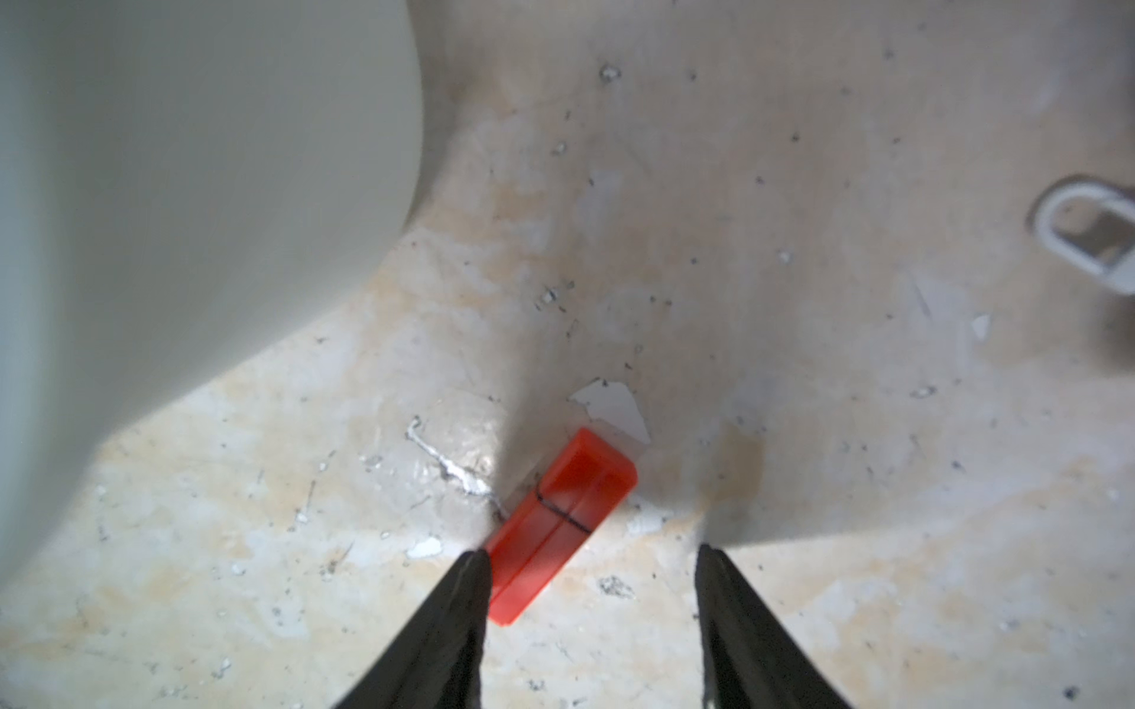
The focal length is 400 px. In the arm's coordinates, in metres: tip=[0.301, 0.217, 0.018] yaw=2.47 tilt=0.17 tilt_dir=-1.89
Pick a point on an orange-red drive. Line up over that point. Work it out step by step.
Orange-red drive: pixel (589, 481)
Spot straight below the gripper: (580, 544)
Gap right in the picture: about 0.002 m
Gap up in the picture: about 0.023 m
Picture right, in the arm's axes = (cos(yaw), sin(yaw)) = (cos(2.47), sin(2.47)) = (-0.783, 0.622)
Picture up, in the arm's axes = (-sin(yaw), cos(yaw)) = (-0.622, -0.783)
Move = gap right * picture right + gap up * picture up = 0.002 * (-0.783, 0.622) + 0.023 * (-0.622, -0.783) = (-0.016, -0.017) m
Goal = tip + move = (0.301, 0.217) + (-0.016, -0.017) = (0.285, 0.200) m
Length of the move = sqrt((-0.016)^2 + (-0.017)^2) = 0.023 m
Lined up already (within 0.02 m)? 0.023 >= 0.02, so no
